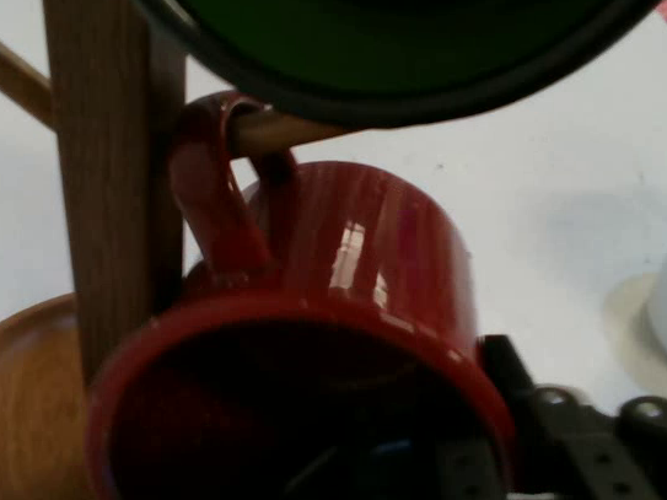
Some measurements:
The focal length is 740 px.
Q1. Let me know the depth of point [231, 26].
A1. 11.4 cm

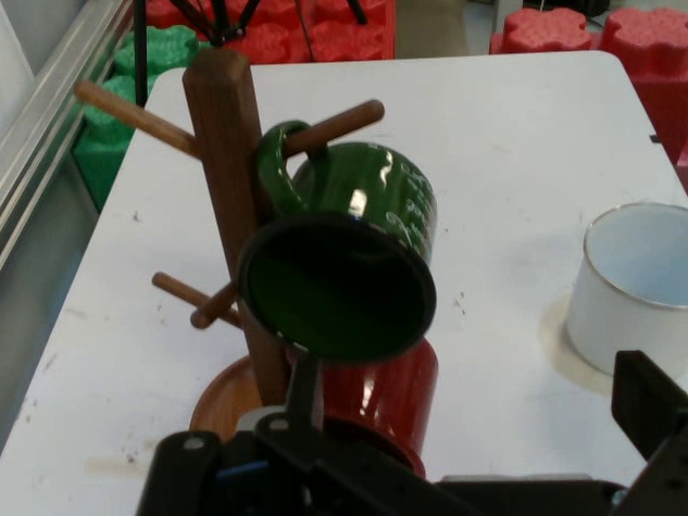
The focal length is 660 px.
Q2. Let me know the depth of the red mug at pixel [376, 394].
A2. 37.3 cm

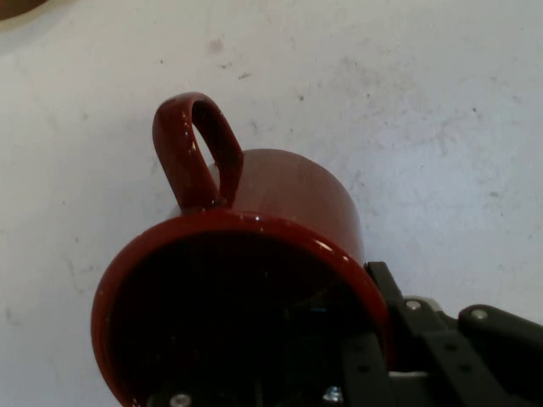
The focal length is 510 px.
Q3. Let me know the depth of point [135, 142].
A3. 29.6 cm

